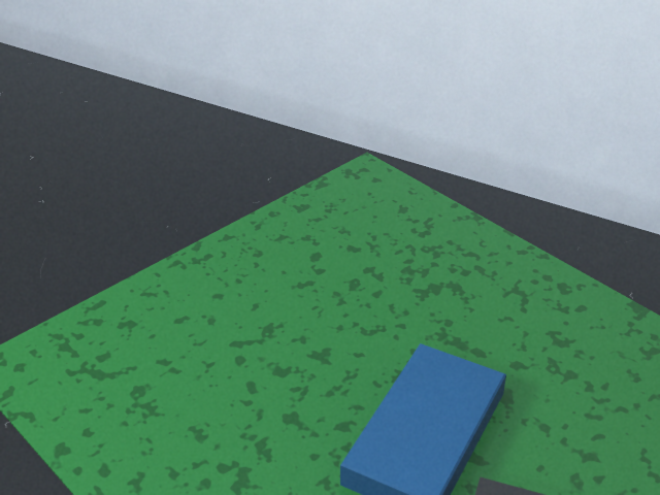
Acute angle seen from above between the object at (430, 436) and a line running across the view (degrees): 62°
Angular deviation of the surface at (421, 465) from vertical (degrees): 90°
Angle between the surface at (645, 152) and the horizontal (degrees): 90°
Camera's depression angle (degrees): 38°
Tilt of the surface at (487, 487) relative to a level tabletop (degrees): 0°
